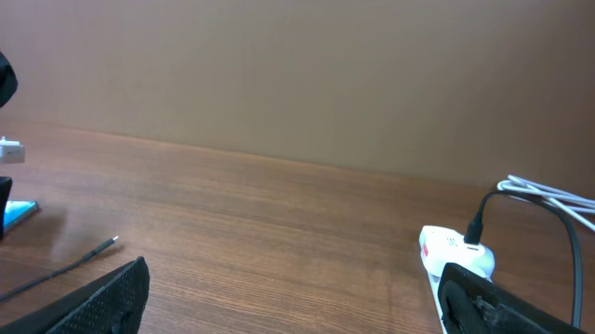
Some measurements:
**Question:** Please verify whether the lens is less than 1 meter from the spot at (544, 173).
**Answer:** Yes

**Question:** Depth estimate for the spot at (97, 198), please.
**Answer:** 45.4 centimeters

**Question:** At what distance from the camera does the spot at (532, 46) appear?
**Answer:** 48.9 centimeters

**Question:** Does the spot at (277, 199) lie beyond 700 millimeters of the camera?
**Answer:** No

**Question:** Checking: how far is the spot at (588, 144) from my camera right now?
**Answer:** 53.1 centimeters

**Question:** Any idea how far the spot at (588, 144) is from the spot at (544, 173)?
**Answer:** 8.0 centimeters

